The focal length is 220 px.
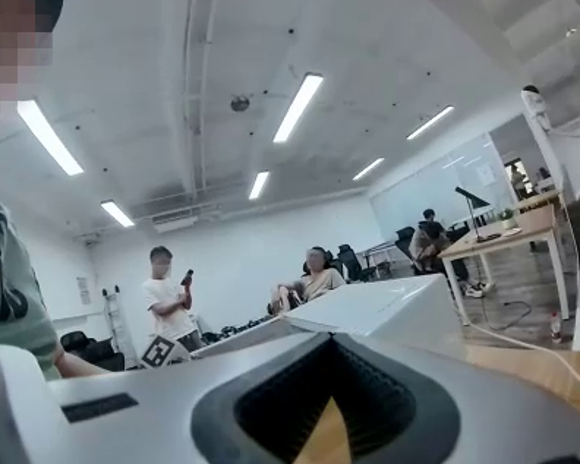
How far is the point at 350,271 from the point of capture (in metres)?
4.731

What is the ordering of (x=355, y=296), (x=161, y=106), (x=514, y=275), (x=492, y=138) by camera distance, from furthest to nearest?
(x=492, y=138) > (x=161, y=106) > (x=514, y=275) > (x=355, y=296)

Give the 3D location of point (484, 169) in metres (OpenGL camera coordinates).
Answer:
(4.233, 1.438, -3.651)

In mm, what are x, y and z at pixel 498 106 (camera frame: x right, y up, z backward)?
(4224, 2716, -2980)

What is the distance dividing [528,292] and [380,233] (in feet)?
16.685

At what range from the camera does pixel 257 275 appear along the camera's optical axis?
559.7 cm

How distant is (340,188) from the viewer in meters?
6.309

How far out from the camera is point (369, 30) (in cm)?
221.8

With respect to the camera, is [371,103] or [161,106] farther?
[371,103]

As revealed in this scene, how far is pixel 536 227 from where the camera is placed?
3.243 ft

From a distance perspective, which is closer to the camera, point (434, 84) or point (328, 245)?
point (434, 84)

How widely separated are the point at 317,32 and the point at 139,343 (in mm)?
6858

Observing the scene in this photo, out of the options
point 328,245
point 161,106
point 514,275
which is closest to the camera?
point 514,275

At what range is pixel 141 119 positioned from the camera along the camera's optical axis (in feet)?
8.844

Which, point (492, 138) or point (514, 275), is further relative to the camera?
point (492, 138)

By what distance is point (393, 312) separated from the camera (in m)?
0.358

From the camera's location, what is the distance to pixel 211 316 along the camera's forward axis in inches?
205.24

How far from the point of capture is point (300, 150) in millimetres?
5197

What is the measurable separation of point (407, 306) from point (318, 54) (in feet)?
11.196

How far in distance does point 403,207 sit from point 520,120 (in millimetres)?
3741

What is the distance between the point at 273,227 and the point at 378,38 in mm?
4710

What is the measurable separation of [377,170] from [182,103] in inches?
222.27

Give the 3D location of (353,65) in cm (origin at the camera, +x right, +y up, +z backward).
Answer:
(89.4, 263.0, -287.8)
